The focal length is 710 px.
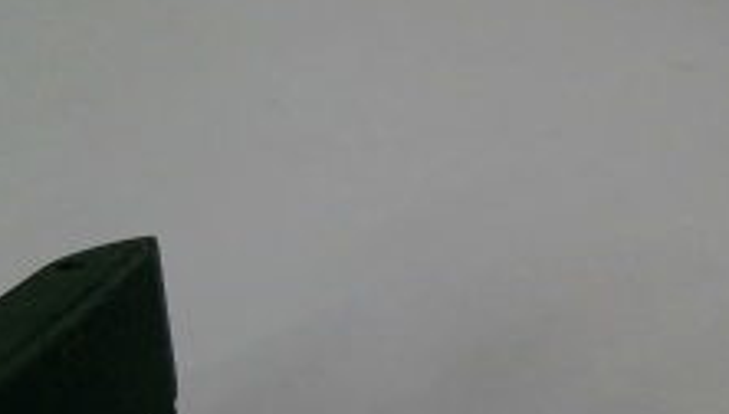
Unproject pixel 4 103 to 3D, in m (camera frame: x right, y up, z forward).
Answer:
(-0.103, 0.029, 0.225)

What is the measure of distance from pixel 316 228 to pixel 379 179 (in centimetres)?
2.5

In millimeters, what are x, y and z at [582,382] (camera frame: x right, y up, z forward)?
(51, -41, 159)

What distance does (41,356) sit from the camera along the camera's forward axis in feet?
0.233

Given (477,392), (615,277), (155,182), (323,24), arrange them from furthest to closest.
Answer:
(323,24)
(155,182)
(615,277)
(477,392)

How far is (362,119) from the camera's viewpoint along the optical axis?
0.725ft

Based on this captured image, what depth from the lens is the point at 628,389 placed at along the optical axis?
15.7cm

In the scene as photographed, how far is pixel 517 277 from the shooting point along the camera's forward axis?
18.0 cm

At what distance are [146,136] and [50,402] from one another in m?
0.152

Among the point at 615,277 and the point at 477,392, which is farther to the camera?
the point at 615,277

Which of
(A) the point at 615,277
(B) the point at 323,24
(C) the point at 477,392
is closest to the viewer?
(C) the point at 477,392

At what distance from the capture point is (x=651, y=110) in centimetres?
22.5

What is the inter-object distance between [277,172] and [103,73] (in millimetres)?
70

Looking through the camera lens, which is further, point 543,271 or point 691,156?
point 691,156

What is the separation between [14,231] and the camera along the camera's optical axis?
0.191m

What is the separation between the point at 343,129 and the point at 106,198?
67 millimetres

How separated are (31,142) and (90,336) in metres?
0.153

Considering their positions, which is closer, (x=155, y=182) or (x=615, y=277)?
(x=615, y=277)

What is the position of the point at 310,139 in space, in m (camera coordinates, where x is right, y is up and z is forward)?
(-0.015, 0.019, 0.215)

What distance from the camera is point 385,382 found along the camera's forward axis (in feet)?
0.526

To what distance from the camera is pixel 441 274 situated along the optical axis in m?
0.181

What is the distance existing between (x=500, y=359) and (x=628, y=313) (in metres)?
0.037

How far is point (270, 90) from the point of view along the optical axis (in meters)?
0.230
